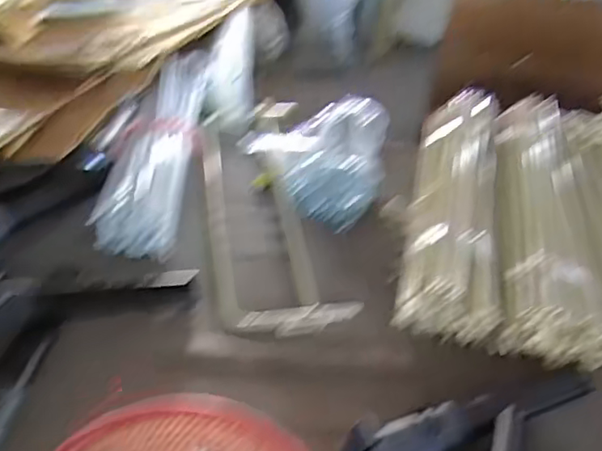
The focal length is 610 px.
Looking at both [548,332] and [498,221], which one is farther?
[498,221]

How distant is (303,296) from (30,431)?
16.44 inches

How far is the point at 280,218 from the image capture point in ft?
3.672

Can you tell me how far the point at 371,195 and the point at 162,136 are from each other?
41.9cm

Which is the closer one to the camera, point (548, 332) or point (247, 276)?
point (548, 332)

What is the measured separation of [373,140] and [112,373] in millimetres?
654

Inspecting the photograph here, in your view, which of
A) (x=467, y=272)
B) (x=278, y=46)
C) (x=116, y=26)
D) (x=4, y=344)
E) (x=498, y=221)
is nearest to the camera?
(x=4, y=344)

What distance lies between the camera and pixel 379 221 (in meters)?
1.121

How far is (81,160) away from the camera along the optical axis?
3.840 feet

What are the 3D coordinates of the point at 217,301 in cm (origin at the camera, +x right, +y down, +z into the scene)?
(-13.0, 11.9, 95.0)

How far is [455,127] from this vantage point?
1.261 m

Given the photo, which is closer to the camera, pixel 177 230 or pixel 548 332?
pixel 548 332

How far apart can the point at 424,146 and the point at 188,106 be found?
51.8 centimetres

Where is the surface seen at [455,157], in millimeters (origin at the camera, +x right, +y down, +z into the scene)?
(295, -131, 1173)

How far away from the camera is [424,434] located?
724 mm

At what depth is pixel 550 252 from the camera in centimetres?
95.0

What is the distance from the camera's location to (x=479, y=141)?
46.51 inches

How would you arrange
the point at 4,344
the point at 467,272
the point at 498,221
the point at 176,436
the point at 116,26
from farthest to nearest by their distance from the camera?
the point at 116,26
the point at 498,221
the point at 467,272
the point at 4,344
the point at 176,436

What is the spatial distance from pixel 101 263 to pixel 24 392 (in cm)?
26.7

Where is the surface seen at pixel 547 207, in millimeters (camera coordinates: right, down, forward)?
(430, -32, 1070)

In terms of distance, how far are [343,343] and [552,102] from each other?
76.5 centimetres

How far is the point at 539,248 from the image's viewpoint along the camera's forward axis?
959mm

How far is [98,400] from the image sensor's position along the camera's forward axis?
2.584 ft
